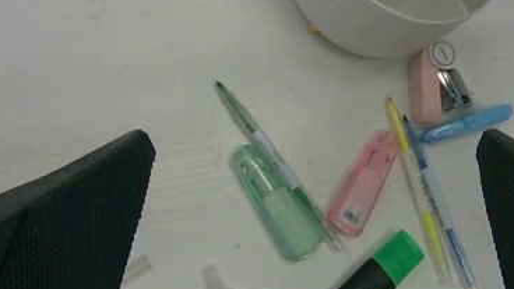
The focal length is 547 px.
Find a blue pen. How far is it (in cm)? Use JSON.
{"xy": [447, 223], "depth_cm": 41.7}
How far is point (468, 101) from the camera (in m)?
0.443
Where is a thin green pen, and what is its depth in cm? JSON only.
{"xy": [249, 134], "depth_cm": 38.4}
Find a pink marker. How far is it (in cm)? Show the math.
Location: (362, 180)
Edge pixels: (348, 174), (382, 190)
Span in the image = √((382 − 348)² + (190 − 174)²) = 38 px
Real span ≈ 2.8 cm
Distance from the camera = focal length × real span / span in the image = 547 × 2.8 / 38 = 40.3 cm
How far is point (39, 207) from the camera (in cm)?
9.5
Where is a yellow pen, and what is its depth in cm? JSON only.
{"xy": [418, 196], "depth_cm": 41.6}
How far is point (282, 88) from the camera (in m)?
0.407
